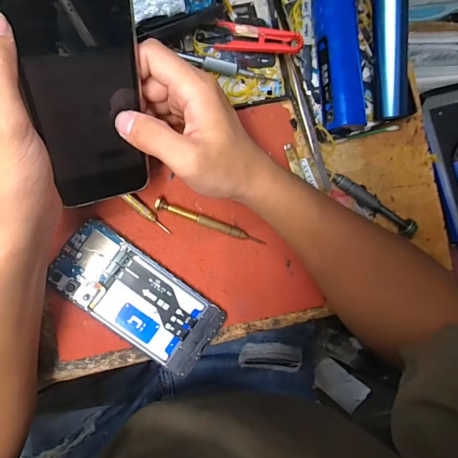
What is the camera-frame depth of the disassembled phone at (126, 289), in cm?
32.0
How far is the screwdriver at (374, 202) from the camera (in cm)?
34.9
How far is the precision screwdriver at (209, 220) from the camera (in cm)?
33.1
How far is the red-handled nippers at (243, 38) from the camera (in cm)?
33.4
